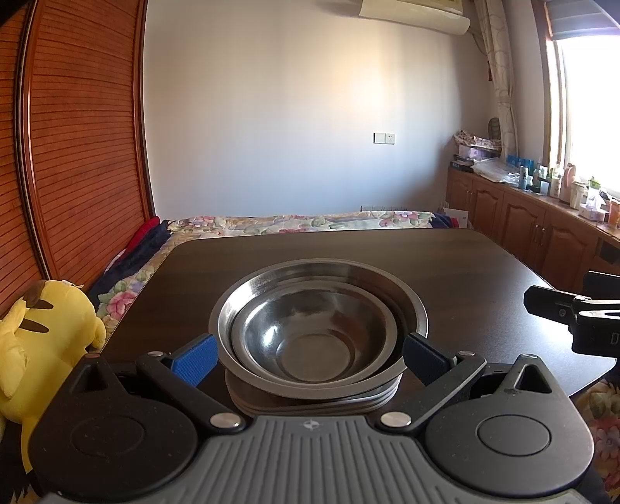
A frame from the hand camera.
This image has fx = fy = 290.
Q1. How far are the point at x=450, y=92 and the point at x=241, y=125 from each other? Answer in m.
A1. 1.71

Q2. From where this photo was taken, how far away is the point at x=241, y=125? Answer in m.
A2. 1.92

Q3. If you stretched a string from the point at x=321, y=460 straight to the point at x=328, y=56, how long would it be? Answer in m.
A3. 2.33

